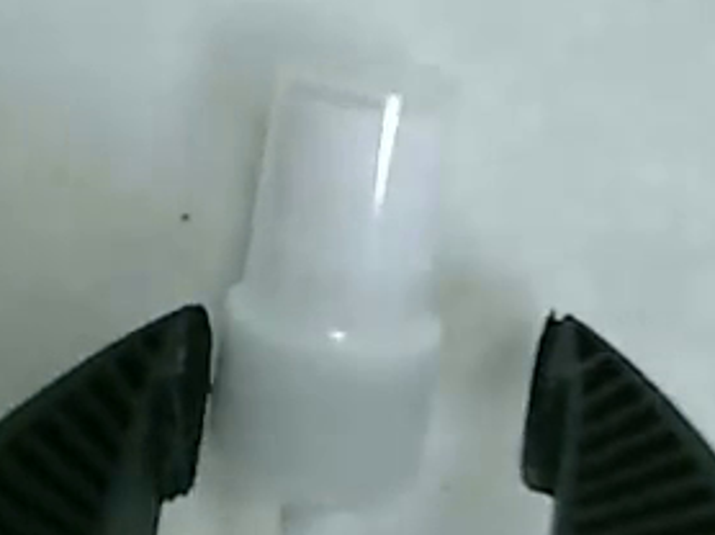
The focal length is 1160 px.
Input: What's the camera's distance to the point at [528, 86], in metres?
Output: 0.124 m
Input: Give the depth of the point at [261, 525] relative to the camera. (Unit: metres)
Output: 0.146 m
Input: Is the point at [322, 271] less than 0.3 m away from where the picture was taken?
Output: yes
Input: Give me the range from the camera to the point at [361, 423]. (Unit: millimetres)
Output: 130 mm
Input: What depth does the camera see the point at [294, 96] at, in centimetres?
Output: 12.3 cm
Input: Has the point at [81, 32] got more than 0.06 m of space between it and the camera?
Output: yes
